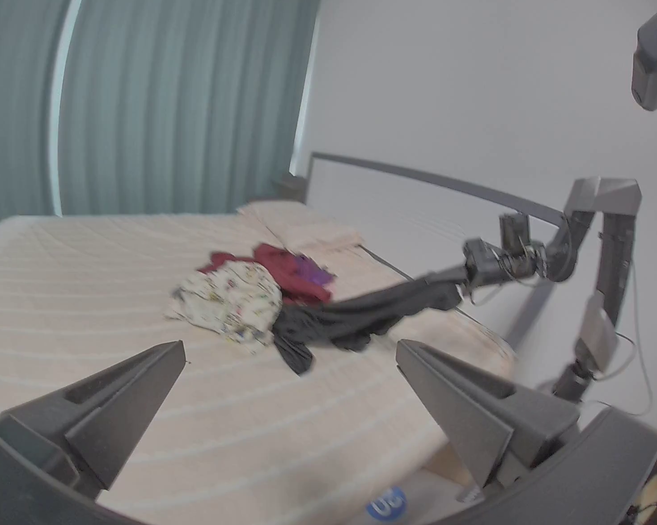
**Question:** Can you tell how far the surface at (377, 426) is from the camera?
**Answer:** The camera is 0.414 m from the surface at (377, 426).

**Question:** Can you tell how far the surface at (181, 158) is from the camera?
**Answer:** The camera is 1.272 m from the surface at (181, 158).

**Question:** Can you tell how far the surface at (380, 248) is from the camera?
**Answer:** The camera is 1.102 m from the surface at (380, 248).

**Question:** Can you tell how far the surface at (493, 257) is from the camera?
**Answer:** The camera is 0.378 m from the surface at (493, 257).

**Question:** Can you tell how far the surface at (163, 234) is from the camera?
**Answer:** The camera is 0.898 m from the surface at (163, 234).

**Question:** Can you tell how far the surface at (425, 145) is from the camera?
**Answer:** The camera is 0.856 m from the surface at (425, 145).

